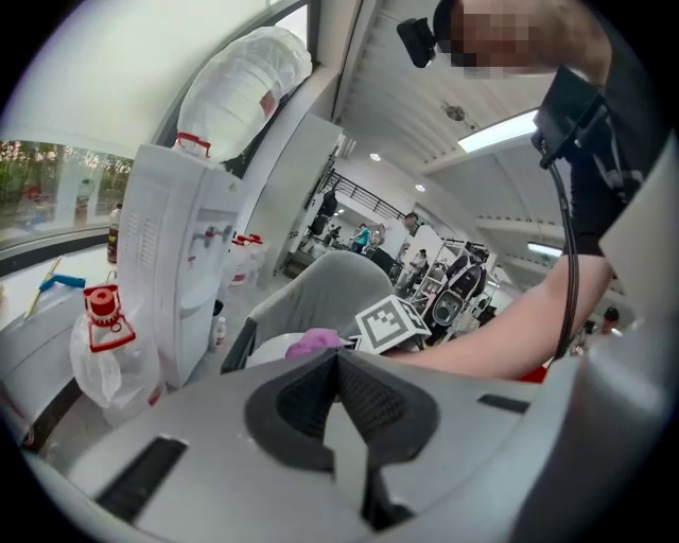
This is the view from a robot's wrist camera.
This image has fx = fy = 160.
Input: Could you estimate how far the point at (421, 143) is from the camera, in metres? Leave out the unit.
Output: 2.02
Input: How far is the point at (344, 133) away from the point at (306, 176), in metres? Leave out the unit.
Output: 1.87
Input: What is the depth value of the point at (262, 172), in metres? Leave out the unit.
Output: 1.30
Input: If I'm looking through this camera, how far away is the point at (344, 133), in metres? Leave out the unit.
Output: 2.30
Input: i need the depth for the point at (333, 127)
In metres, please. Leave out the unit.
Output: 1.26
